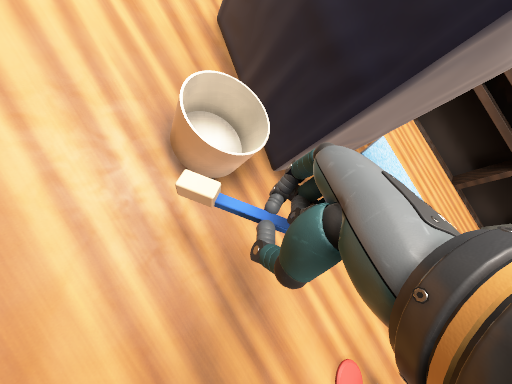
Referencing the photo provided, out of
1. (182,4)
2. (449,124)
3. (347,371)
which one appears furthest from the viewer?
(449,124)

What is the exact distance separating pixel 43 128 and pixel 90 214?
0.328ft

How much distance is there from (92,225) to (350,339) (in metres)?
0.388

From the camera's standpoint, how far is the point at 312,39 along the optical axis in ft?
0.813

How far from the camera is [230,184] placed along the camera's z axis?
30.2 cm

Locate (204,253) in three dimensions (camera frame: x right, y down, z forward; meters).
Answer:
(-0.063, 0.075, 0.252)

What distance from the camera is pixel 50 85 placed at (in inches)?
8.84

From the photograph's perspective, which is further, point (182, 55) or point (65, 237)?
point (182, 55)

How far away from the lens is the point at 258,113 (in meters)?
0.280

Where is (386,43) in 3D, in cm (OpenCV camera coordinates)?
(12.2, -13.8, 19.3)

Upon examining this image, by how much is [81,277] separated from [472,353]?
25.6 centimetres

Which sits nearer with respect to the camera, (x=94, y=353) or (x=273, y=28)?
(x=94, y=353)

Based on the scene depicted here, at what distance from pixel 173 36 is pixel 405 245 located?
0.419 meters

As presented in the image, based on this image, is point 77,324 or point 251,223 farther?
point 251,223

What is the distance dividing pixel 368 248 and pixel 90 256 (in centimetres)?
23.8

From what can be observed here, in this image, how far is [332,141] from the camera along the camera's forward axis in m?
0.289

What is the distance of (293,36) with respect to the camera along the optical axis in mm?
266

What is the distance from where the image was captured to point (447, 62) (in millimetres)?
171

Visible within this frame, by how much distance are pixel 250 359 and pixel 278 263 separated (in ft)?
0.634

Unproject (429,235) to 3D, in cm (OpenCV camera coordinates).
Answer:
(5.8, 1.5, 6.9)

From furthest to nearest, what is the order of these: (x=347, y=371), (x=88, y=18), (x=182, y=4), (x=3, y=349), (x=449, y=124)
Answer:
(x=449, y=124), (x=182, y=4), (x=347, y=371), (x=88, y=18), (x=3, y=349)

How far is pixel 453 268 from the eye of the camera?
52 millimetres

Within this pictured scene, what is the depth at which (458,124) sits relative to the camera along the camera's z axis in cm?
118.5
